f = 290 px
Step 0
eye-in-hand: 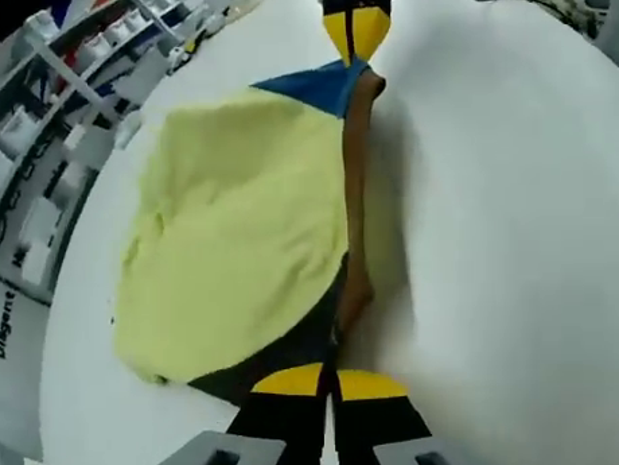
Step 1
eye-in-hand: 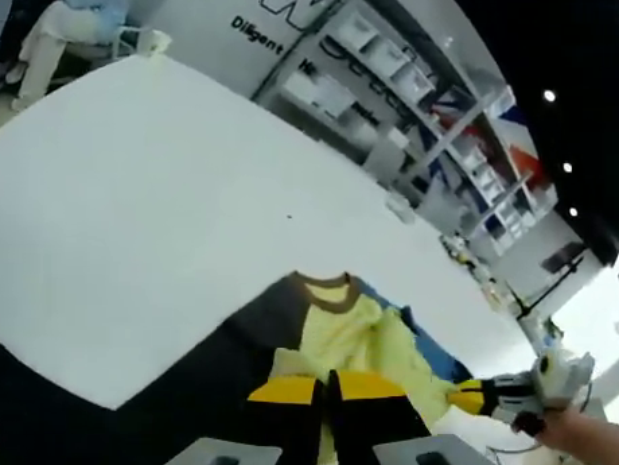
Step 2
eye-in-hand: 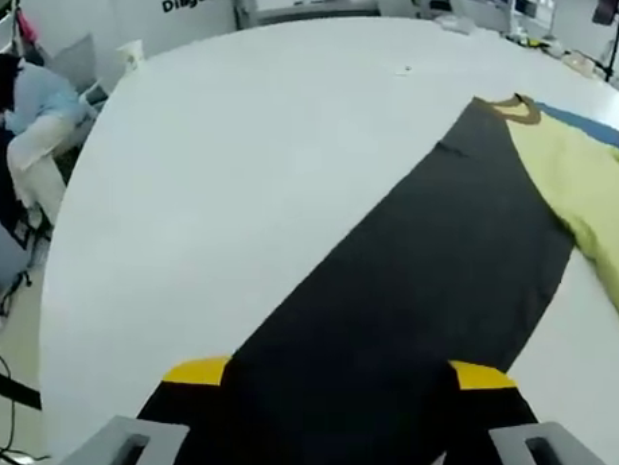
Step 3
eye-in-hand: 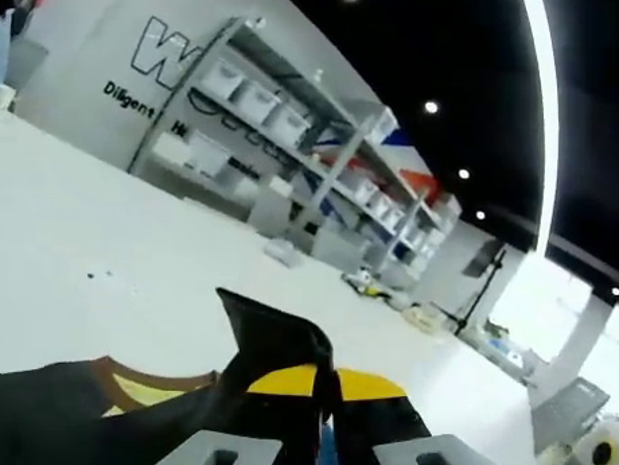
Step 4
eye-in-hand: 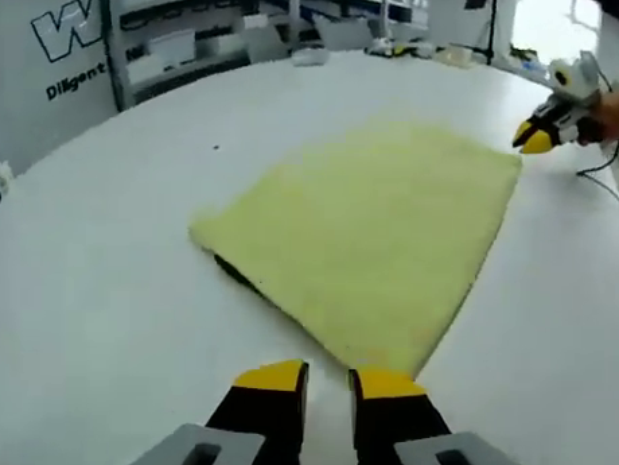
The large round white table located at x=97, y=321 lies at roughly 0.180m from the camera.
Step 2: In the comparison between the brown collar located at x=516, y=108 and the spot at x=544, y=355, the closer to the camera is the spot at x=544, y=355.
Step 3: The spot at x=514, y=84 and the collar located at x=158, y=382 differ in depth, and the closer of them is the collar located at x=158, y=382.
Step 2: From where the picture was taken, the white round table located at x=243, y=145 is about 0.241m away.
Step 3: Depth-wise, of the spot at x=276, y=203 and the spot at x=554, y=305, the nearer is the spot at x=276, y=203.
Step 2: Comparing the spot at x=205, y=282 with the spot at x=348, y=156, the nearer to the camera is the spot at x=205, y=282.
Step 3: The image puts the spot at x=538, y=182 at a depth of 3.090m.
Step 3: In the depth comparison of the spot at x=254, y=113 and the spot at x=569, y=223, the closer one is the spot at x=254, y=113.
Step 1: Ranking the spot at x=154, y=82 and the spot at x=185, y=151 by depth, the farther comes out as the spot at x=154, y=82.
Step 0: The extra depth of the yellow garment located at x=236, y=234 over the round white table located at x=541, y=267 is 0.091m.
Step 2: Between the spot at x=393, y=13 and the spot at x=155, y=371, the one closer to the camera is the spot at x=155, y=371.
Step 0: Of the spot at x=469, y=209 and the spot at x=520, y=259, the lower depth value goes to the spot at x=520, y=259.
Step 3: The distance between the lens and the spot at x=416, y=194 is 3.581m.
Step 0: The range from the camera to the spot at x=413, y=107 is 0.194m.
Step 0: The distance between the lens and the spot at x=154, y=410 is 0.182m.
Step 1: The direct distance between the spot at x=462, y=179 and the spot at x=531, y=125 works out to 1.561m.
